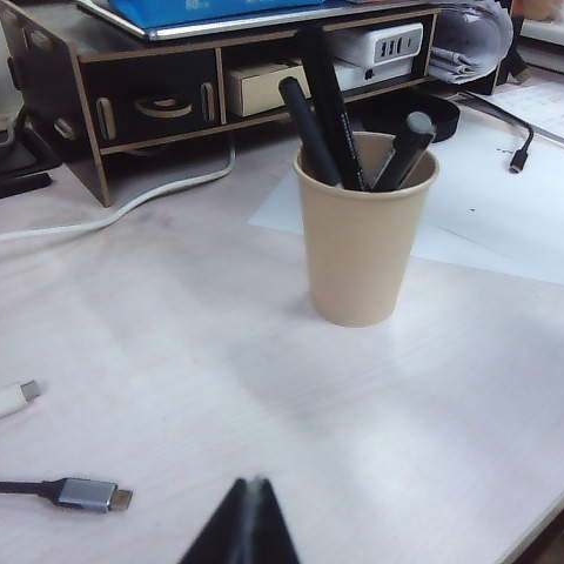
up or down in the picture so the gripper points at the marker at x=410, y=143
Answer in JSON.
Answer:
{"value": "up"}
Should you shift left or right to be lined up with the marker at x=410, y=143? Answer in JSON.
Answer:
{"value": "right"}
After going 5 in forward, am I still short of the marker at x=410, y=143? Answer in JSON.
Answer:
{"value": true}
